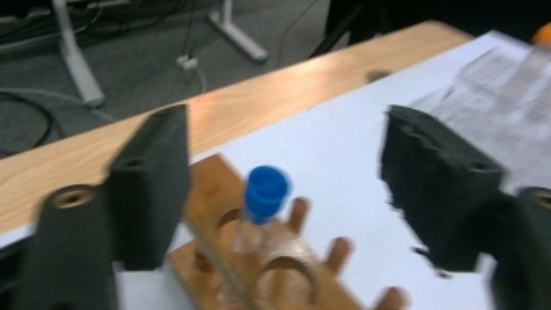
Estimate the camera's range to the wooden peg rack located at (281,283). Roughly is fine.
14 centimeters
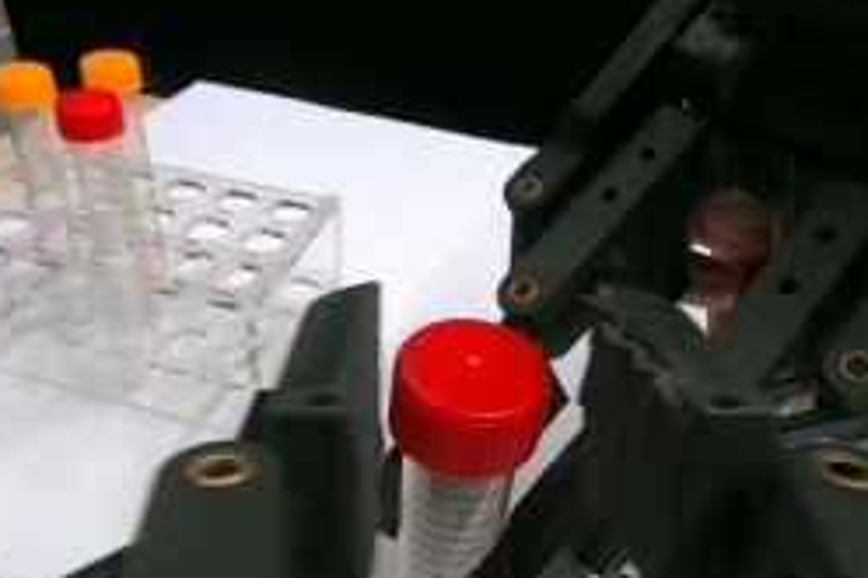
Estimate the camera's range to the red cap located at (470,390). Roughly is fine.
10 centimeters
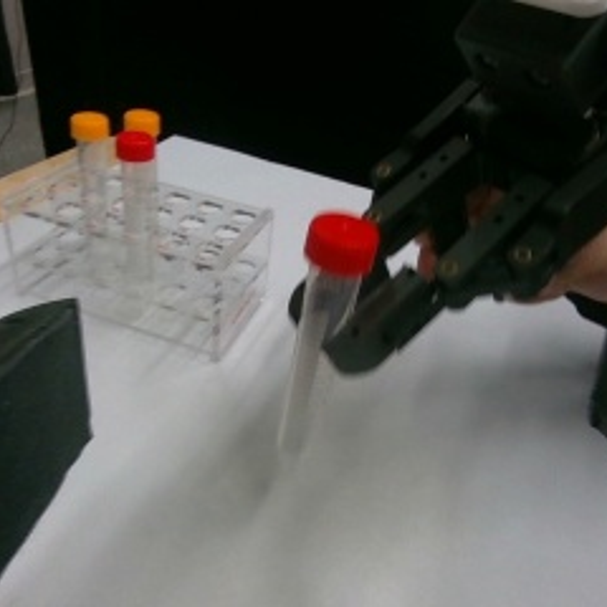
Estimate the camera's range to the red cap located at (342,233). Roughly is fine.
16 centimeters
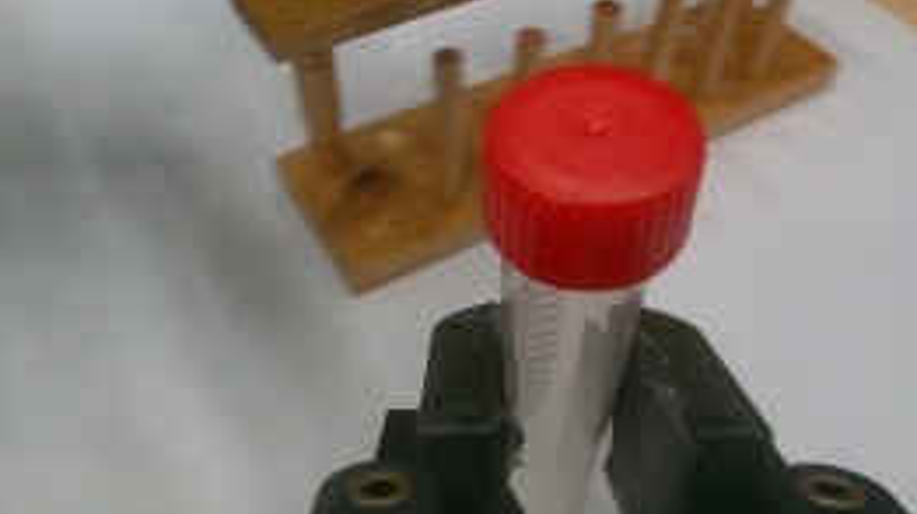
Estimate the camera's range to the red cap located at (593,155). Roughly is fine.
5 centimeters
